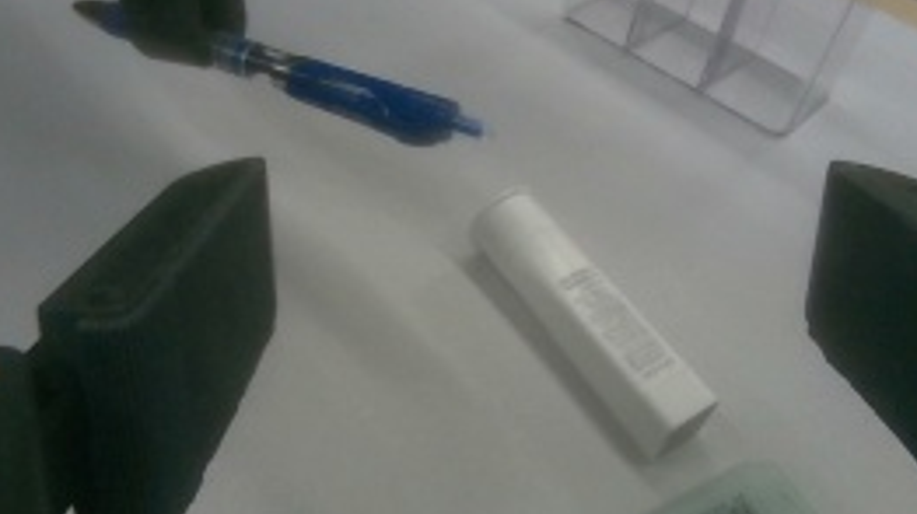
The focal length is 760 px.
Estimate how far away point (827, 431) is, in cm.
22.4
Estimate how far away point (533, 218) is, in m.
0.240
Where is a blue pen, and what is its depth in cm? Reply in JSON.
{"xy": [418, 117], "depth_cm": 19.9}
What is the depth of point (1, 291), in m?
0.223
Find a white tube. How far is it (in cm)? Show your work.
Pixel: (656, 396)
Endpoints: (490, 205), (688, 436)
Apparent span = √((688 − 490)² + (436 − 205)²) = 304 px
Real span ≈ 8.8 cm
Distance from the camera = focal length × real span ÷ apparent span = 760 × 8.8 ÷ 304 = 22.0 cm
